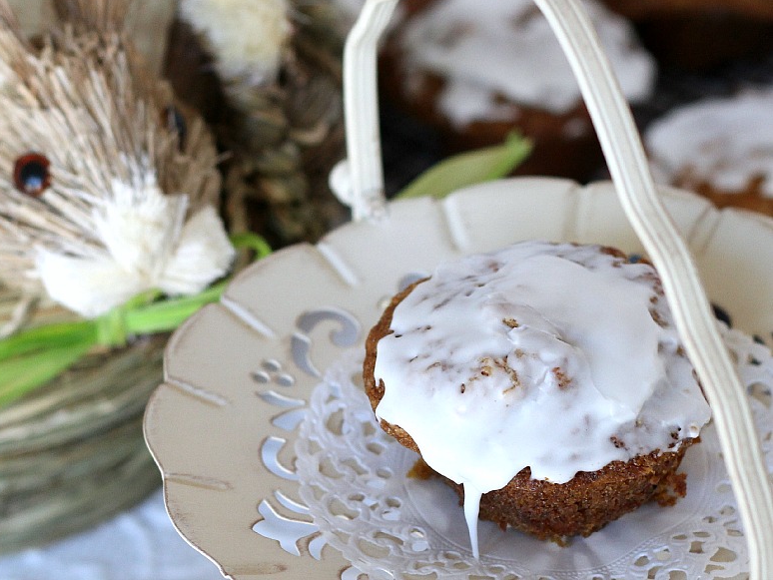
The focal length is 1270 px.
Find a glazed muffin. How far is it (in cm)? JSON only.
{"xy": [540, 385], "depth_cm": 26.8}
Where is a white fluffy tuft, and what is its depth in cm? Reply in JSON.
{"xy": [138, 253], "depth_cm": 32.1}
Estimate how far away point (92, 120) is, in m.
0.328
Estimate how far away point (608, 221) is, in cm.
33.6
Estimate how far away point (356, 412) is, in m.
0.304
